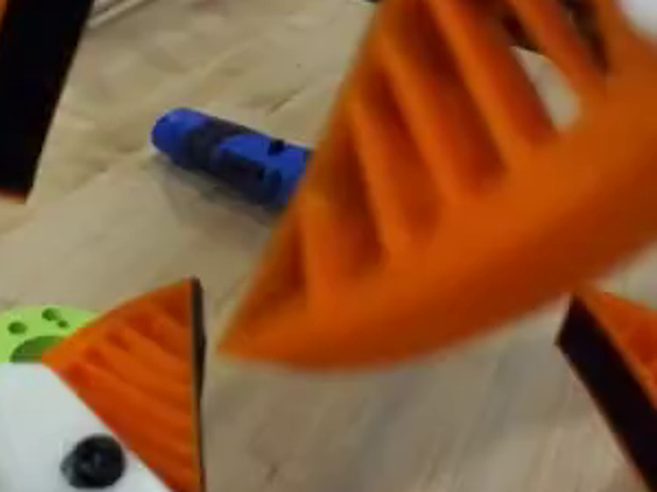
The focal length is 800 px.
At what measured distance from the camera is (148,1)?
0.845 meters

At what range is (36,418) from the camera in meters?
0.125

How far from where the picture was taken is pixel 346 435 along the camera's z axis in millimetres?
400

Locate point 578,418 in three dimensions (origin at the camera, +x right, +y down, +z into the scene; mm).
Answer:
(132, 93, 455)

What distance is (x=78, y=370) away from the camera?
5.48 inches

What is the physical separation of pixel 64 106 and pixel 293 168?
22.0cm

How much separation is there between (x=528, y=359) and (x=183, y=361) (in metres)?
0.371

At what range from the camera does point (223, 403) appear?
0.397 meters

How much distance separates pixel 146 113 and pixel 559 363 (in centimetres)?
36.0

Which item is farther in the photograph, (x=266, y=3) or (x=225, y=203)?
(x=266, y=3)

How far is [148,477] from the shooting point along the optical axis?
0.119 m

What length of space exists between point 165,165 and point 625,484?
1.153 ft

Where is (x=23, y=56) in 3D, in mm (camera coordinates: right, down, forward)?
(-69, -43, 175)

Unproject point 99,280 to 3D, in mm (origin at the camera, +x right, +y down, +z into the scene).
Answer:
(-133, 20, 452)

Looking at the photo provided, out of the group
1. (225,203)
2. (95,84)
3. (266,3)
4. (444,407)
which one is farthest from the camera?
(266,3)

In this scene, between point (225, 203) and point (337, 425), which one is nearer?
point (337, 425)

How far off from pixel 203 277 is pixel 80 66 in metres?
0.304

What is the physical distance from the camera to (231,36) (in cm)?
81.0

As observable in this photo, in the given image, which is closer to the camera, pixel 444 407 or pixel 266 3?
pixel 444 407

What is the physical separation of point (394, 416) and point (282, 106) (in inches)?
14.11

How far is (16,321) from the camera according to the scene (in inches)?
14.88

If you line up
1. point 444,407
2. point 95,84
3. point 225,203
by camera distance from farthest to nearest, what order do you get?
point 95,84 > point 225,203 > point 444,407

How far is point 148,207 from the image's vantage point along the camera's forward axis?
0.526 metres
